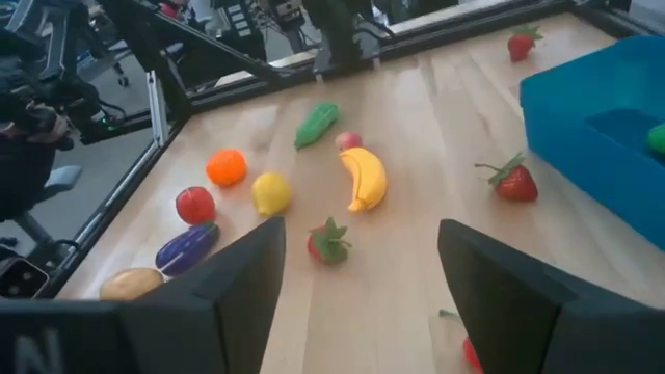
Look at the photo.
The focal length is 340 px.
How far apart are the fingertips and the strawberry at pixel (326,245)? Report lengths in centimeters. Tell me briefly. Around 18.7 cm, I'd say.
how much up/down does the arm need to go, in the gripper's own frame, to face the blue tupperware at pixel (592,100) straight on
Report lengths in centimeters. Tell me briefly. Looks like 1.8 cm up.
If you want to line up with the blue tupperware at pixel (592,100), is it a left or a right move? Tell me briefly. I'm going with right.
how far ahead along the gripper direction is the blue tupperware at pixel (592,100)
Report lengths in centimeters. Tell me briefly. Looks like 24.6 cm.
